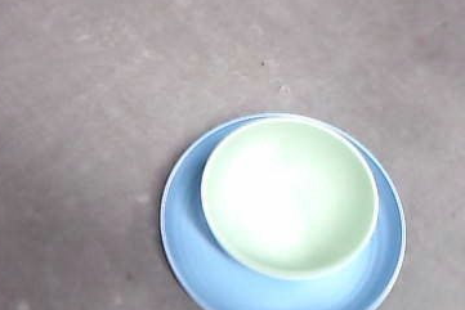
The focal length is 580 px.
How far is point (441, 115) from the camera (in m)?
0.569
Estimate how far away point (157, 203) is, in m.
0.494
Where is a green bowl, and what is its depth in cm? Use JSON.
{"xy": [287, 189], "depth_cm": 50.1}
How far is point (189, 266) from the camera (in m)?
0.464
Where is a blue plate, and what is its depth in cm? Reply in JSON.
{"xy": [264, 306], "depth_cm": 46.1}
